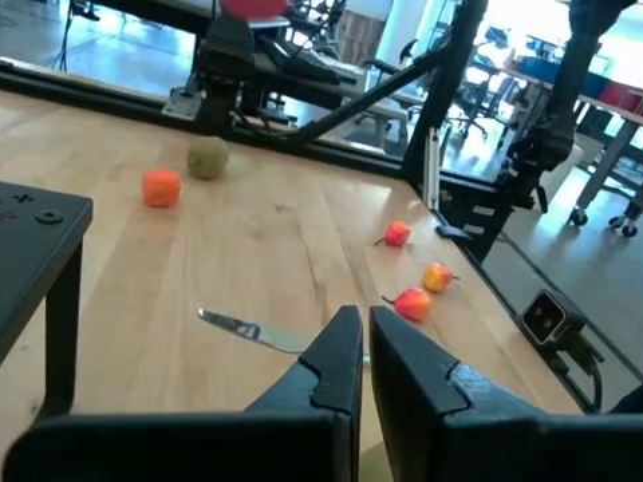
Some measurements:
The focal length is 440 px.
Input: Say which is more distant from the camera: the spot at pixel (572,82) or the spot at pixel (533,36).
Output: spot at pixel (533,36)
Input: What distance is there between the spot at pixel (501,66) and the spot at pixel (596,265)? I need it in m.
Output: 2.41
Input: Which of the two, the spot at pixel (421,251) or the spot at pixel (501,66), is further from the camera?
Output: spot at pixel (501,66)
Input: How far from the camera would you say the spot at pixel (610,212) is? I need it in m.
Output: 4.12
